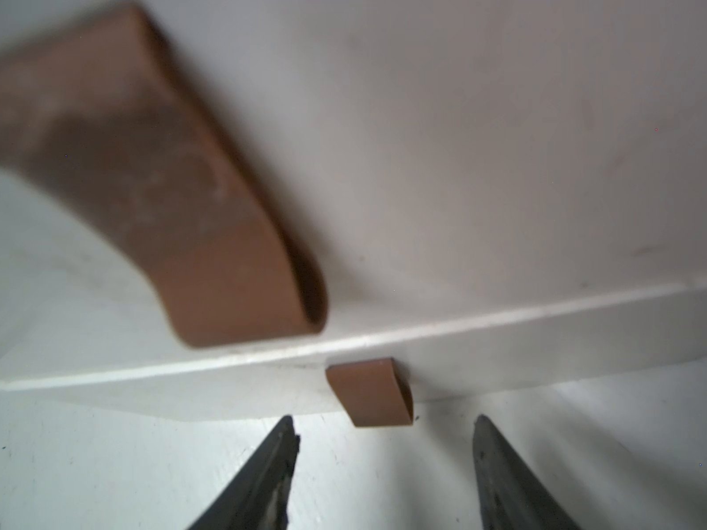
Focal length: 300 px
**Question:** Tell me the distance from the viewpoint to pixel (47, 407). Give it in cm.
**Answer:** 19.8

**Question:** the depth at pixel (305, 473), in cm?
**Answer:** 13.0

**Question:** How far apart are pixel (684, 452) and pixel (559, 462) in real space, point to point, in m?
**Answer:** 0.041

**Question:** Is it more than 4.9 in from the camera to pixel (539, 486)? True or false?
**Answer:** False

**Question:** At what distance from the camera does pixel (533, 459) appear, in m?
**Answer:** 0.106

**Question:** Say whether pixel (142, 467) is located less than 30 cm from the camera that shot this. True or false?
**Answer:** True

